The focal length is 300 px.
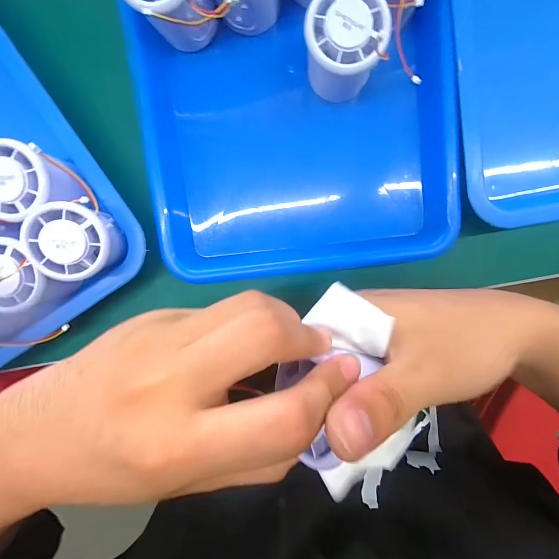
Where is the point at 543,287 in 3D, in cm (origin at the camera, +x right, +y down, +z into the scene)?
(62.8, 2.1, 67.2)

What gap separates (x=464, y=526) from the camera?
18.9cm

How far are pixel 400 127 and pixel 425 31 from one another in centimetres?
6.8

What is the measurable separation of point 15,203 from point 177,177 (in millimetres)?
115

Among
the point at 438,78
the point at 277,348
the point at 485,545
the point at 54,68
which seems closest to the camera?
the point at 277,348

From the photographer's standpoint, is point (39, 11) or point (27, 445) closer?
point (27, 445)

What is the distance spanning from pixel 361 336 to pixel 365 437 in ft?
0.185

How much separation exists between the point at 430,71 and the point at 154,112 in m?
0.226

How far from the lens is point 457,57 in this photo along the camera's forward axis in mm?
216

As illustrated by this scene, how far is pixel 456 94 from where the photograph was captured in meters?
0.221

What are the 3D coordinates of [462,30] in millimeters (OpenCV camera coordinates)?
(135, -182, 211)

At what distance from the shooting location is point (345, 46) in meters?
0.198

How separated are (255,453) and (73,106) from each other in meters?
0.300

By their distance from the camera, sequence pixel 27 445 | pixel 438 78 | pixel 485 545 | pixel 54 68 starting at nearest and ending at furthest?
pixel 27 445
pixel 485 545
pixel 438 78
pixel 54 68

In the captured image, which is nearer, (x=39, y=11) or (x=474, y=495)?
(x=474, y=495)

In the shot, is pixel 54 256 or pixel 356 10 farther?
pixel 54 256

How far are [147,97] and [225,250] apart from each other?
13.5 centimetres

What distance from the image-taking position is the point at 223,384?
107 mm

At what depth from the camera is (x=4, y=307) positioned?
0.796 ft

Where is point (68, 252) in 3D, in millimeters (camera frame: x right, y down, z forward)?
(-153, -19, 227)

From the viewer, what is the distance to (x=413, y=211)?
26.6 cm

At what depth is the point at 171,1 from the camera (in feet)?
0.661

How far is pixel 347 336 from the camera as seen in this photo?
15.6 centimetres
